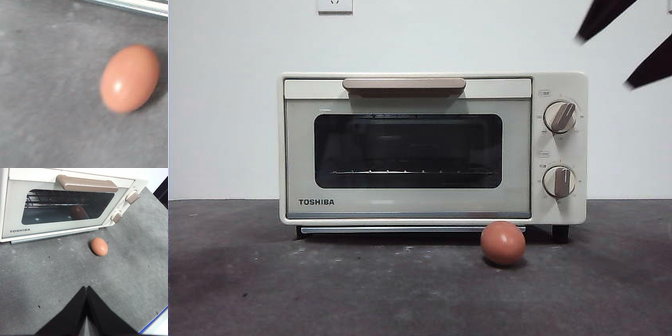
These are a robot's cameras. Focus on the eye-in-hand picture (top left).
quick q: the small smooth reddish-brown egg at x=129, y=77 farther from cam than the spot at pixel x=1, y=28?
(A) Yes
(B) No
(B)

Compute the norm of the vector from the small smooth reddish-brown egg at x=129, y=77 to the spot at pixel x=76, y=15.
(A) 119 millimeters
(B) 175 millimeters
(A)

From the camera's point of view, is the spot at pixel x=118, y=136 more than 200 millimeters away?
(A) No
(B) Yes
(B)

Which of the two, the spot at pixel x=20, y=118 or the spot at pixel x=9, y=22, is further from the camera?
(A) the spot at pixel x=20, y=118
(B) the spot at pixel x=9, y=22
(B)

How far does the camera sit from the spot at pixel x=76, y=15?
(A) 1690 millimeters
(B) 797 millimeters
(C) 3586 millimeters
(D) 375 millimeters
(D)

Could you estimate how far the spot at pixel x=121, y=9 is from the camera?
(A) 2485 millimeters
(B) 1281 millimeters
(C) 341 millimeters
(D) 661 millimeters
(C)

